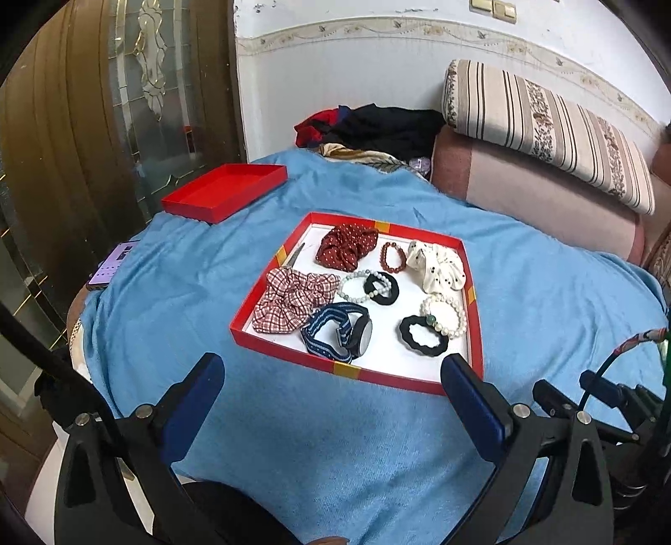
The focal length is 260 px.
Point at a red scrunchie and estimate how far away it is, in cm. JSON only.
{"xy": [346, 243], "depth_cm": 36.7}
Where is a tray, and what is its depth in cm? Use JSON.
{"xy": [388, 362], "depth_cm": 25.5}
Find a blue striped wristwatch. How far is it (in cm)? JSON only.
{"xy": [352, 339], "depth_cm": 23.3}
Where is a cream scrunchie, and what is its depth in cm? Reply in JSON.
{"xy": [441, 266], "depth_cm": 32.5}
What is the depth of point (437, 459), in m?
0.175
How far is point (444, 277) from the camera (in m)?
0.320
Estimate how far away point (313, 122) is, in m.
0.837
